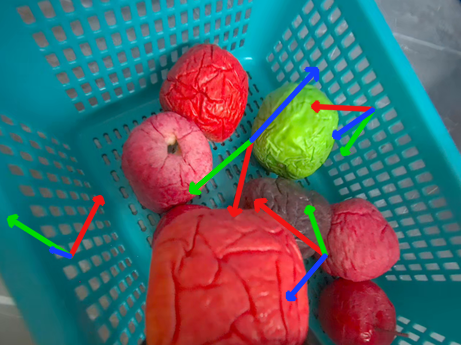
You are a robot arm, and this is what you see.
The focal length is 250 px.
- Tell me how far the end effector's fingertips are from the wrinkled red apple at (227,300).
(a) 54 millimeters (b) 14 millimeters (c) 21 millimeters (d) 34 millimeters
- (d)
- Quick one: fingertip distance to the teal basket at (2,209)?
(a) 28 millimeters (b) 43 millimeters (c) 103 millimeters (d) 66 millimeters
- (c)
